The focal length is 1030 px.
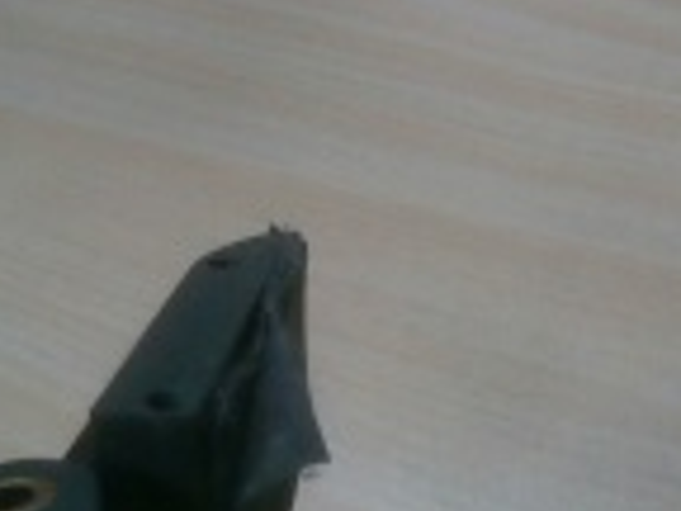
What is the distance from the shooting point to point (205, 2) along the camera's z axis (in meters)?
0.252

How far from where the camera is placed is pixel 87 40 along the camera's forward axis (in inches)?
10.25

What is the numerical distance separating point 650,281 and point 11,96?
6.53 inches

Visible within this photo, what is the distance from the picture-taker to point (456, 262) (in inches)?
6.82

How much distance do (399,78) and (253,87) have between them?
3.5cm

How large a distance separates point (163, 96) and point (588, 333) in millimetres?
120

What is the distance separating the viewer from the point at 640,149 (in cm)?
17.4

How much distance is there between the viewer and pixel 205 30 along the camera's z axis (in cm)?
24.4

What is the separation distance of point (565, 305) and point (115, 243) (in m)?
0.093

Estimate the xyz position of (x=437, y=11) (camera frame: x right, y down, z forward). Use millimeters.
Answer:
(21, -52, 218)

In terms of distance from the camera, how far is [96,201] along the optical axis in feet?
0.717

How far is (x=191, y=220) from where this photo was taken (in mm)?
204

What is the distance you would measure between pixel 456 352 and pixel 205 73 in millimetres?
103

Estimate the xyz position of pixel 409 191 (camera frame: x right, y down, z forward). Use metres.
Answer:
(0.013, -0.012, 0.188)

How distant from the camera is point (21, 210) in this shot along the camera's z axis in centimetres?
22.5

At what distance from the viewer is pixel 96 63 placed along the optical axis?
25.1 centimetres

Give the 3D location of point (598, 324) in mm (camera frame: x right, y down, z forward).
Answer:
(40, 11, 155)
